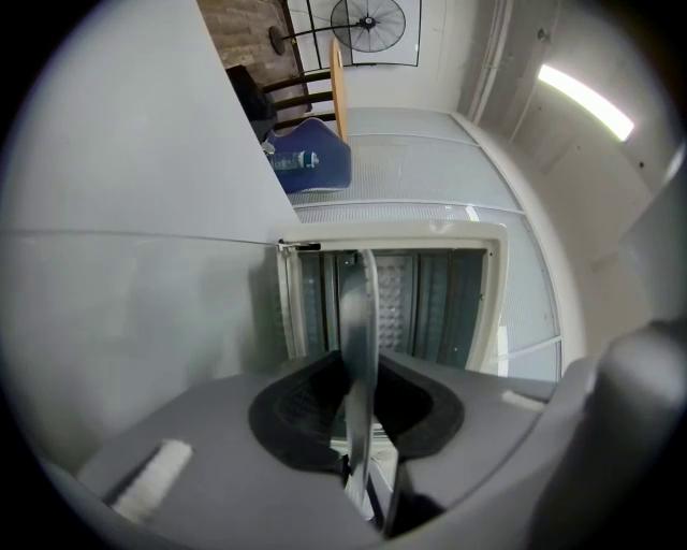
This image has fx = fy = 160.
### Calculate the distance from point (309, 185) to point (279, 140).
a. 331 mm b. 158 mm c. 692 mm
a. 331 mm

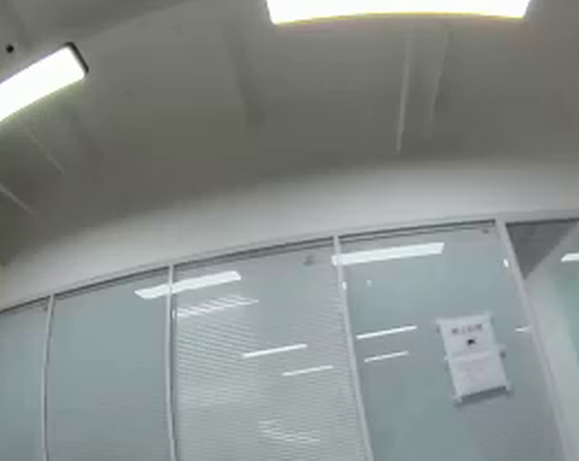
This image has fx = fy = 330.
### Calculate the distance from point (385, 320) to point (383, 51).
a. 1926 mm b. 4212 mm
a. 1926 mm

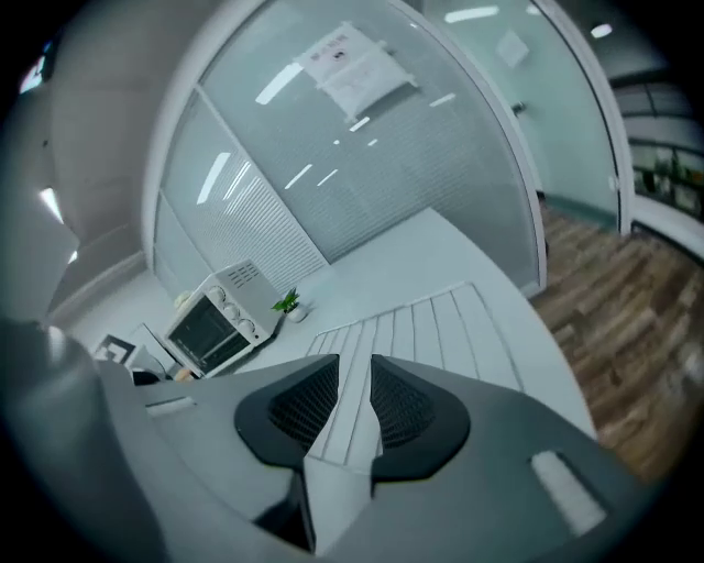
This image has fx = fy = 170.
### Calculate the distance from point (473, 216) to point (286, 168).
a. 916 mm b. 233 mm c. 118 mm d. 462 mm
a. 916 mm

